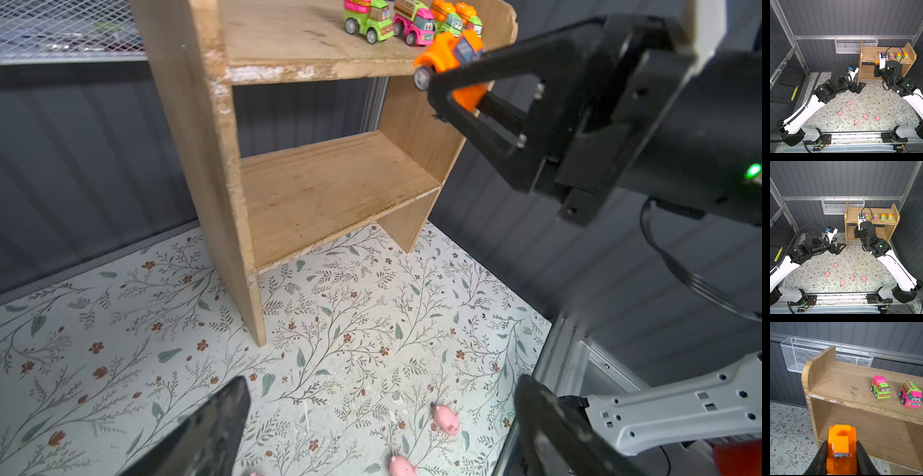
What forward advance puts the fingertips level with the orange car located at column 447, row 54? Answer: 11.6 centimeters
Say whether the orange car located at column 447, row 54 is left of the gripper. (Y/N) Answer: N
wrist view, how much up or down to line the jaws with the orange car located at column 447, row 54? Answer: 10.7 centimeters up
